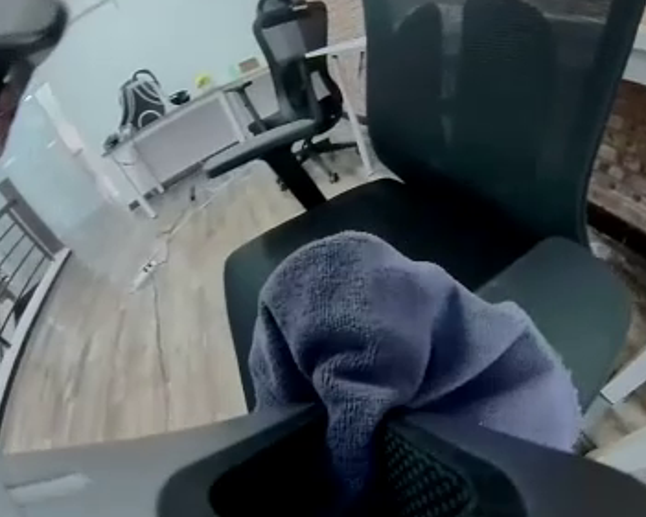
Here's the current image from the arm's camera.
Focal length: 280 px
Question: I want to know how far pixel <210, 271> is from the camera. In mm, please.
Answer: 1526 mm from the camera.

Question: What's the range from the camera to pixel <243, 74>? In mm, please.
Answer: 2579 mm.

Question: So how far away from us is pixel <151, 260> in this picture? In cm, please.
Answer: It's 191.1 cm away.

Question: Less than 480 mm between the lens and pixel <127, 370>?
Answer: No

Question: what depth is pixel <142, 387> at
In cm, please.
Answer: It's about 108.9 cm away.

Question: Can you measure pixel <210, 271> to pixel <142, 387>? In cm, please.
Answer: They're about 69.1 cm apart.

